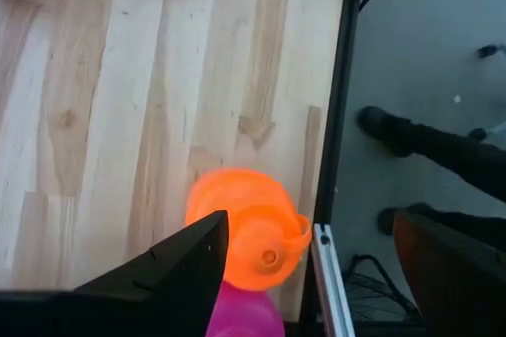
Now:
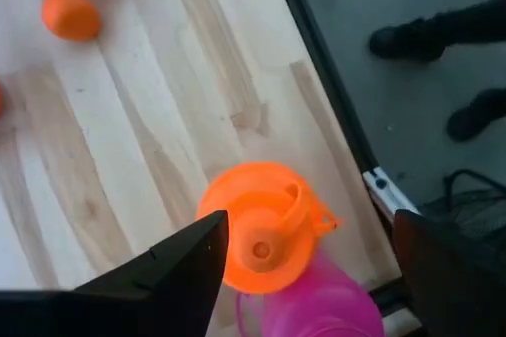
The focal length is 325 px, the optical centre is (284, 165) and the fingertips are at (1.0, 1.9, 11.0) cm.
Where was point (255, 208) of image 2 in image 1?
[265, 220]
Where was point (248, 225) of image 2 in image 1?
[258, 232]
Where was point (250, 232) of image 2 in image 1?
[263, 240]
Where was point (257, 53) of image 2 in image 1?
[290, 80]
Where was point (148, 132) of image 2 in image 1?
[163, 85]
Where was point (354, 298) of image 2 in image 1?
[272, 321]
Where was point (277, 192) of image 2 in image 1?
[287, 214]
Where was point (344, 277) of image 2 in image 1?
[269, 301]
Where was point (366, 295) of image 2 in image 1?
[281, 322]
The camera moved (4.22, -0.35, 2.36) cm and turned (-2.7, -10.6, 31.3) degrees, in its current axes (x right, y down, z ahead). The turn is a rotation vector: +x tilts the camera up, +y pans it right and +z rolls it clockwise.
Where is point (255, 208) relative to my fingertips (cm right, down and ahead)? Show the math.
In image 1: (265, 220)
Lens distortion: small
Without the rotation = (265, 220) rotated by (2.7, 10.6, -31.3) degrees = (350, 191)
Shift in x = 350 − 255 = 95 px
Pixels from centre = 350 − 284 = 66 px
Depth = (focal length × move right − pixels from centre × move ahead) ÷ shift = (325 × 4.22 − 66 × 2.36) ÷ 95 = (1371.5 − 155.76) ÷ 95 = 1215.74 ÷ 95 = 12.8 cm
Right of the camera = (x − centre x) × depth ÷ focal length = (255 − 284) × 12.8 ÷ 325 = -1.1 cm
Down from the camera = (y − centre y) × depth ÷ focal length = (208 − 165) × 12.8 ÷ 325 = 1.7 cm
From the fingertips = (right, down, depth) − fingertips = (-1.1, 1.7, 12.8) − (1.0, 1.9, 11.0) = (-2.1, -0.2, 1.8) cm
Is that point where the fingertips would close? no
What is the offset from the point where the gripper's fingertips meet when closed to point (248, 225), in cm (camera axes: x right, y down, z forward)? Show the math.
In image 1: (258, 232)
Lens distortion: small
Without the rotation = (258, 232) rotated by (2.7, 10.6, -31.3) degrees = (350, 205)
Shift in x = 350 − 248 = 102 px
Pixels from centre = 350 − 284 = 66 px
Depth = (focal length × move right − pixels from centre × move ahead) ÷ shift = (325 × 4.22 − 66 × 2.36) ÷ 102 = (1371.5 − 155.76) ÷ 102 = 1215.74 ÷ 102 = 11.9 cm
Right of the camera = (x − centre x) × depth ÷ focal length = (248 − 284) × 11.9 ÷ 325 = -1.3 cm
Down from the camera = (y − centre y) × depth ÷ focal length = (225 − 165) × 11.9 ÷ 325 = 2.2 cm
From the fingertips = (right, down, depth) − fingertips = (-1.3, 2.2, 11.9) − (1.0, 1.9, 11.0) = (-2.3, 0.3, 0.9) cm
Is that point where the fingertips would close? maybe
